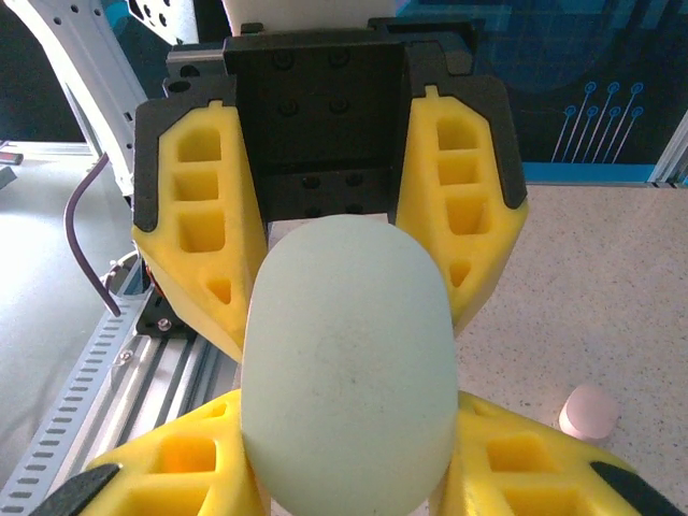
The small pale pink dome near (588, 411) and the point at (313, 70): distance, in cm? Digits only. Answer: 39.8
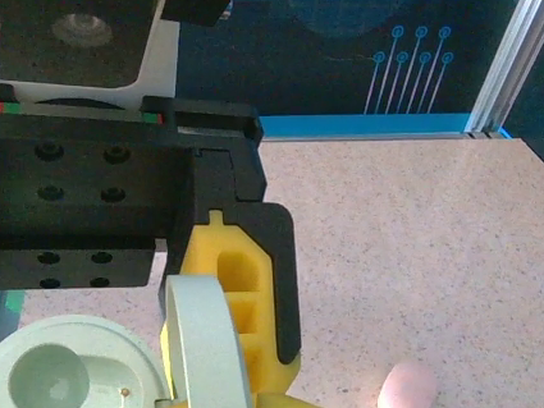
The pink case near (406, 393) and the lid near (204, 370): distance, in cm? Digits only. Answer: 40.1
